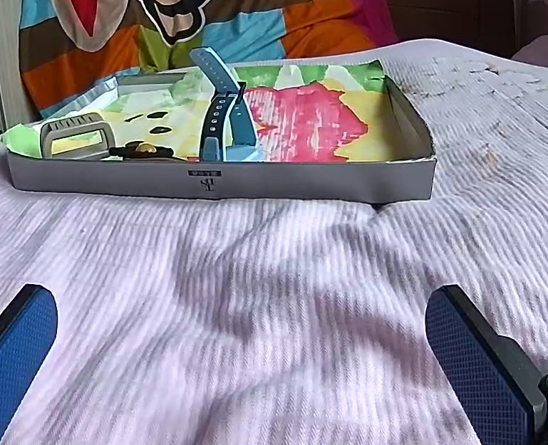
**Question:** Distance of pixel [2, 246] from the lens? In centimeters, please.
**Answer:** roughly 24.9 cm

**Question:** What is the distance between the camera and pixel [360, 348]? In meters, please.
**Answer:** roughly 0.189 m

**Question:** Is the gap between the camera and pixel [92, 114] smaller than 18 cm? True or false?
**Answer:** false

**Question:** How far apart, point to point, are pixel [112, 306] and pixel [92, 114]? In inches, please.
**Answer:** roughly 7.6 in

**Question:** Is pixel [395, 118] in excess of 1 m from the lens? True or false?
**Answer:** false

